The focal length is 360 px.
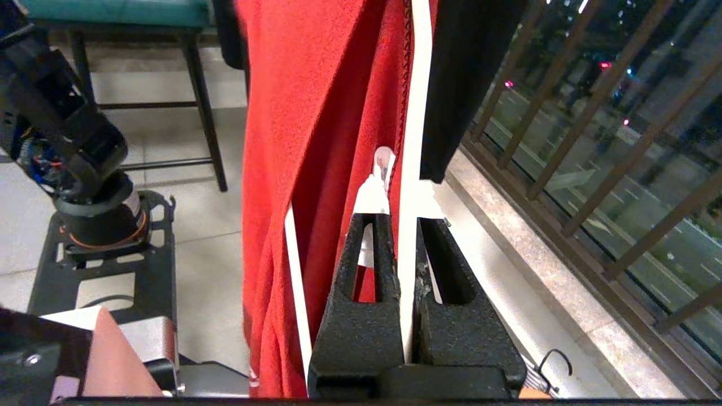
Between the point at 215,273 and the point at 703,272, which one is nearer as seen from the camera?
the point at 703,272

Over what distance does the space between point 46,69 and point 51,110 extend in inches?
1.35

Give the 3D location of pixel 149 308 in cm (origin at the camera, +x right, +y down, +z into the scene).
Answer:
(-26.0, 12.8, 43.6)

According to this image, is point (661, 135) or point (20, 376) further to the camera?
point (661, 135)

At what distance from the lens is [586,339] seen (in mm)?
760

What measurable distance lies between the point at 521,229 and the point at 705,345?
16.04 inches

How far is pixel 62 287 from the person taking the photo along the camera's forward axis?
1.420ft

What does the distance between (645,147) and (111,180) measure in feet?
3.021

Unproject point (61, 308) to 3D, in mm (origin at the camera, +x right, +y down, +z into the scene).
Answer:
(-352, 124, 416)

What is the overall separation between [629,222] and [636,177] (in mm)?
99

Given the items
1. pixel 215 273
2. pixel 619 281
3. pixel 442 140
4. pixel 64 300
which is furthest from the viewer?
pixel 215 273

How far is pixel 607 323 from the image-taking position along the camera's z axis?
773mm

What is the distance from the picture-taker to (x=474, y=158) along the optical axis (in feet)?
3.697

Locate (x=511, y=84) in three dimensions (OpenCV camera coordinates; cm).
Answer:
(40.4, -32.3, 100.1)

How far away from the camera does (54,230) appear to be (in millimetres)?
479

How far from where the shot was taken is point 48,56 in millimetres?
299

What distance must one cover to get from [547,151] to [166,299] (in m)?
0.898

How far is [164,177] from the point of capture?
1.270 meters

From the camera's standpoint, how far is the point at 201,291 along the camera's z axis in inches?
39.59

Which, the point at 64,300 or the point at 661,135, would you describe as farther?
the point at 661,135

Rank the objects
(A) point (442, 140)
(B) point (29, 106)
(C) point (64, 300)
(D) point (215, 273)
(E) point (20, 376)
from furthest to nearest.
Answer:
(D) point (215, 273), (A) point (442, 140), (C) point (64, 300), (B) point (29, 106), (E) point (20, 376)

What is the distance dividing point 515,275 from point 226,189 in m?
0.967

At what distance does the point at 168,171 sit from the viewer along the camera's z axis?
129.3cm
